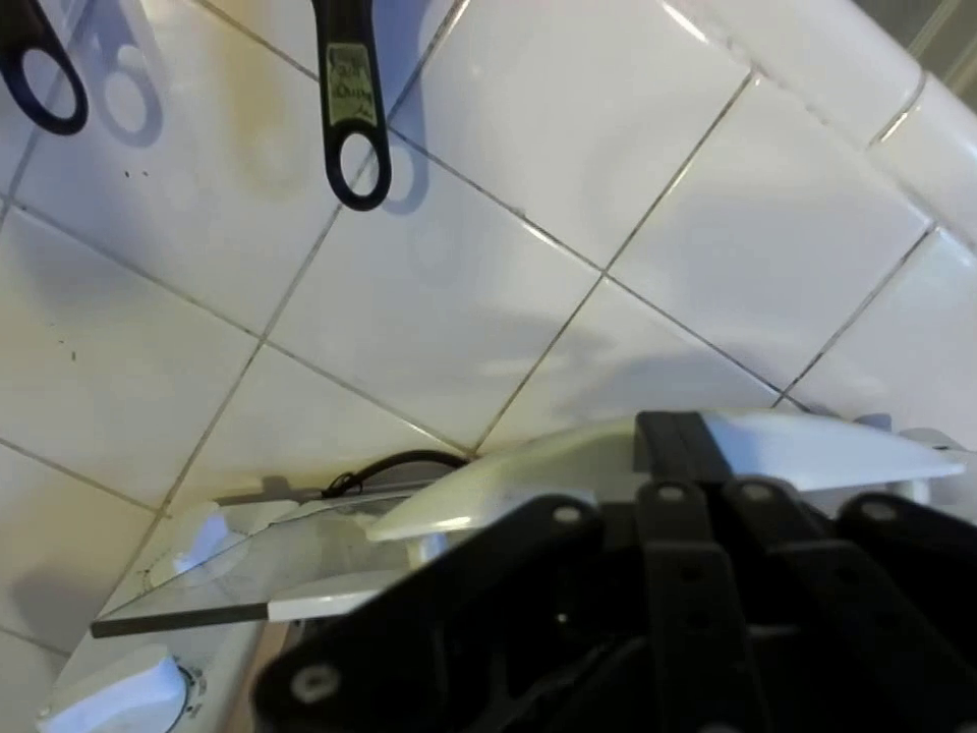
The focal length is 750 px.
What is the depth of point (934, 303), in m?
0.351
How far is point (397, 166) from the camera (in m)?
0.309
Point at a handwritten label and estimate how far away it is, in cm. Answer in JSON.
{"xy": [350, 85], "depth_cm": 26.0}
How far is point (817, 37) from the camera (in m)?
0.298
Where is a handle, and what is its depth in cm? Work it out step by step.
Location: (29, 34)
Opposite edges: (3, 77), (62, 44)
Apparent size = √((62 - 3)² + (77 - 44)²) = 68 px
Real size ≈ 2.3 cm
Depth = focal length × real size / apparent size = 750 × 2.3 / 68 = 25.4 cm
